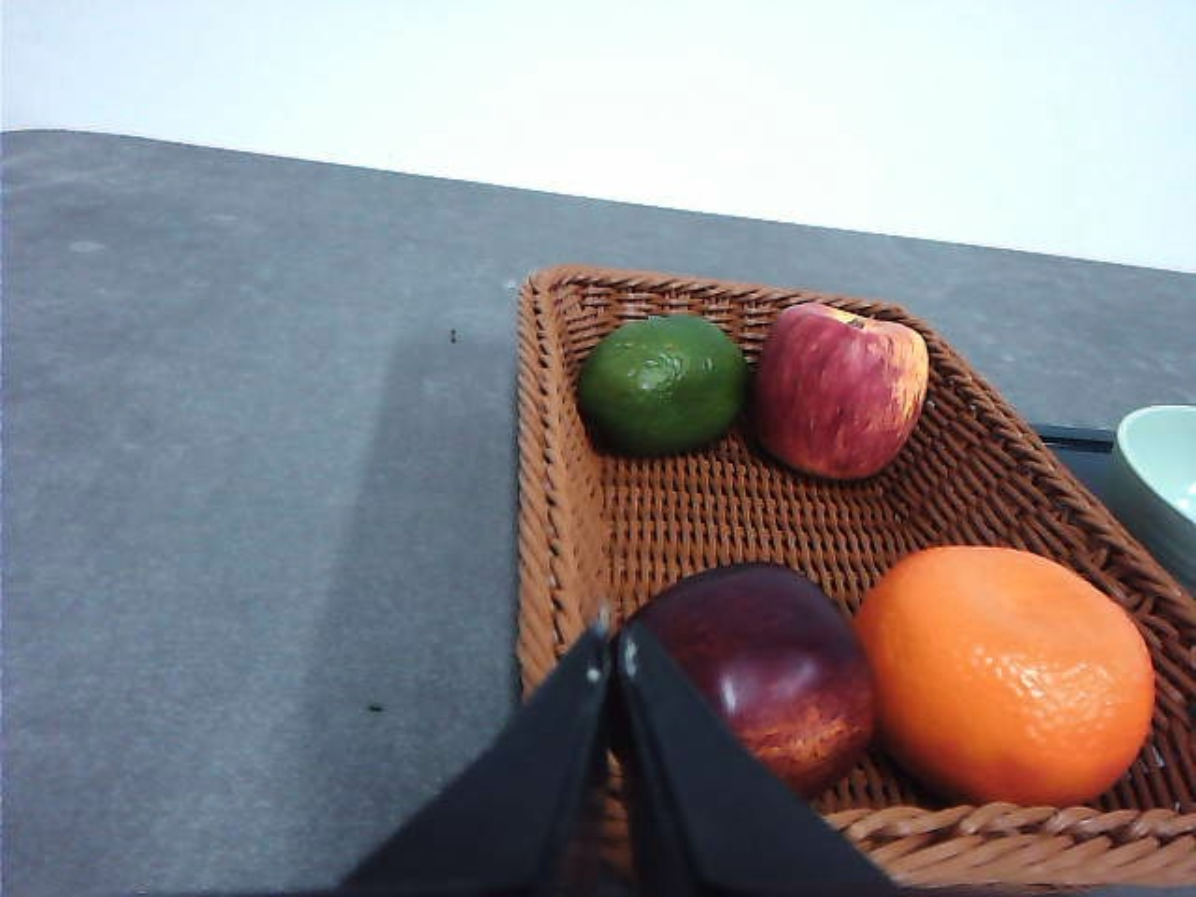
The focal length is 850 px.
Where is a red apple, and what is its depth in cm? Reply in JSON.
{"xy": [841, 374], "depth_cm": 33.5}
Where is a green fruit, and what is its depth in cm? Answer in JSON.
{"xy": [662, 387], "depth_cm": 33.7}
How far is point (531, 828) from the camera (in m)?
0.077
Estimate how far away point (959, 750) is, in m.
0.213
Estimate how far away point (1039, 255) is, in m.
0.783
